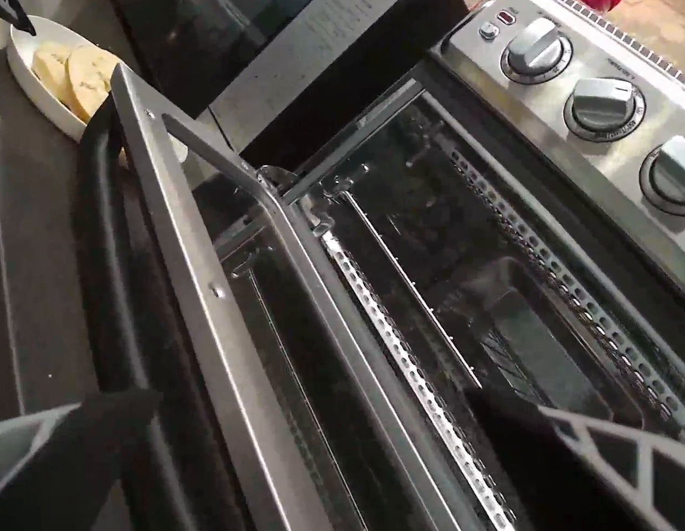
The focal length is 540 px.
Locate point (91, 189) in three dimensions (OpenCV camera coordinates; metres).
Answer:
(-0.150, -0.046, 0.305)

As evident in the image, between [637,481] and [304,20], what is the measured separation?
19.63 inches

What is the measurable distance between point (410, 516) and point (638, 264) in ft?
0.680

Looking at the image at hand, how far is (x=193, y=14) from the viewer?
1.942 ft

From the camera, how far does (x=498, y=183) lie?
38.5 cm

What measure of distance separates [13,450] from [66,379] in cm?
17.6

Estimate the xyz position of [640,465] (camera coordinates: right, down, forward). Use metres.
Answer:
(0.045, 0.030, 0.077)

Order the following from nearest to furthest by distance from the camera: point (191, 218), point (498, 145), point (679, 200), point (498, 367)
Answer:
1. point (191, 218)
2. point (679, 200)
3. point (498, 367)
4. point (498, 145)

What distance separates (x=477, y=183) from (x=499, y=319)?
0.104 metres

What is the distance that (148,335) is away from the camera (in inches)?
10.04

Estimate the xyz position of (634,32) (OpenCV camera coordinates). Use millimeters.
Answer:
(419, -332, 721)

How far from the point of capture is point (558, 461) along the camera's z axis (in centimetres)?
8.6

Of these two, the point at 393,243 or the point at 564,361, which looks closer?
the point at 564,361

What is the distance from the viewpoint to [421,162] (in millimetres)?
425

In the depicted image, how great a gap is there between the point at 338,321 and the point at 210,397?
0.188m

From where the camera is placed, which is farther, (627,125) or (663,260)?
(627,125)

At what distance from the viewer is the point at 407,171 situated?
430mm

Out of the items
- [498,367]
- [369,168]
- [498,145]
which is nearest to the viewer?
[498,367]

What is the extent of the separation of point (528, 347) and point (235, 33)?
42.3cm

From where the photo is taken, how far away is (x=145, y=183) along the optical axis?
27.4 centimetres

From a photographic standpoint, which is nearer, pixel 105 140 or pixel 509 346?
pixel 105 140

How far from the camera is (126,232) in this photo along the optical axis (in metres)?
0.291

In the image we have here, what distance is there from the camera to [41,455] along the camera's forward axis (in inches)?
3.09
